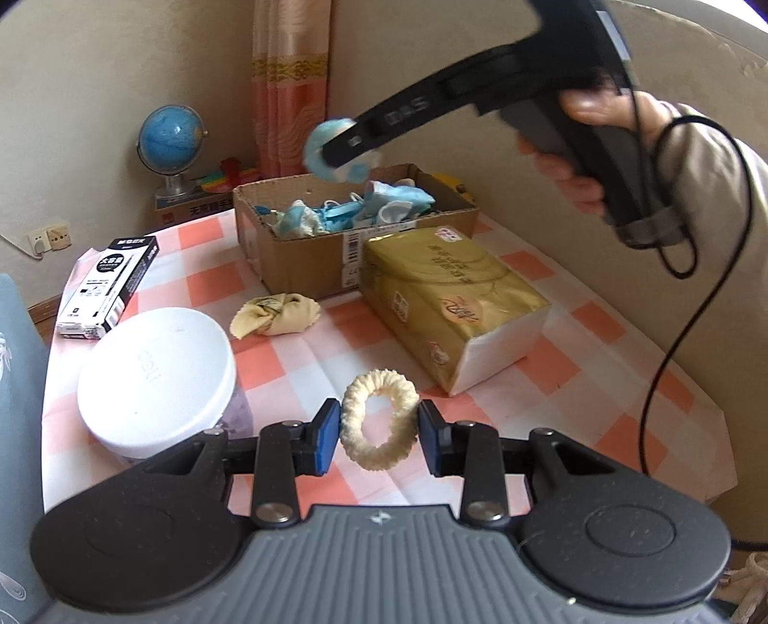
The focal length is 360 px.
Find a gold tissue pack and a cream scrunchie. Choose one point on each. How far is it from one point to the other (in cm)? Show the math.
Gold tissue pack: at (451, 298), depth ≈ 24.0 cm
Cream scrunchie: at (378, 424), depth ≈ 23.1 cm
Offset across the image ≈ 9.8 cm
Depth offset = 24.0 - 23.1 = 0.9 cm
Distance = √(offset across the image² + depth offset²) = √(9.8² + 0.9²) = 9.8 cm
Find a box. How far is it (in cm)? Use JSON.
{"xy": [307, 254], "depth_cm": 27.6}
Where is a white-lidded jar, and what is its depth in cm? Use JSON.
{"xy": [156, 378], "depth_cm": 15.7}
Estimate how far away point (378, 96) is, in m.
0.622
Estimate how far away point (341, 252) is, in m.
0.294
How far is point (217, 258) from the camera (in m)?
0.357
